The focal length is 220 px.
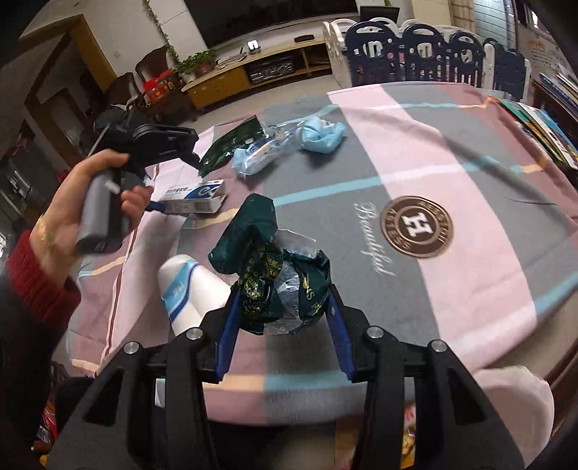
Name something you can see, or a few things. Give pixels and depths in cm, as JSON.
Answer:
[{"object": "dark green wrapper", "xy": [275, 275], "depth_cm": 10.8}]

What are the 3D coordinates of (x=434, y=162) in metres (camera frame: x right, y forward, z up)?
(0.201, 0.243, 0.098)

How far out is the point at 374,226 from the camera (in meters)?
0.222

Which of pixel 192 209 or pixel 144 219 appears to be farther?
pixel 144 219

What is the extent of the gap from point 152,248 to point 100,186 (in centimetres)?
18.7

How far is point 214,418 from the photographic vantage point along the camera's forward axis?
15.2cm

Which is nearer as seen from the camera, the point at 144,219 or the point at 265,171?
the point at 265,171

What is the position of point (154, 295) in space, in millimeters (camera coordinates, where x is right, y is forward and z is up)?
(-178, 254, -81)

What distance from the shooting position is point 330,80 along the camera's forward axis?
166.6cm

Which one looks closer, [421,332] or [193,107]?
[421,332]

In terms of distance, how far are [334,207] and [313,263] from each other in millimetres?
149

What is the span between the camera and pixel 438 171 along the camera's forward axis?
0.770 ft

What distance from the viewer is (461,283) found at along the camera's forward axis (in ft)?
0.519

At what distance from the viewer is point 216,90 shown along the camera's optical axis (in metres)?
1.790

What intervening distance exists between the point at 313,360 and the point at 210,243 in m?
0.188

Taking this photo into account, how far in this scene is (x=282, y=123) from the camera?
39.8 centimetres

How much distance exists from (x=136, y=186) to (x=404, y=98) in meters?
0.492

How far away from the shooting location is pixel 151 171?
0.466m
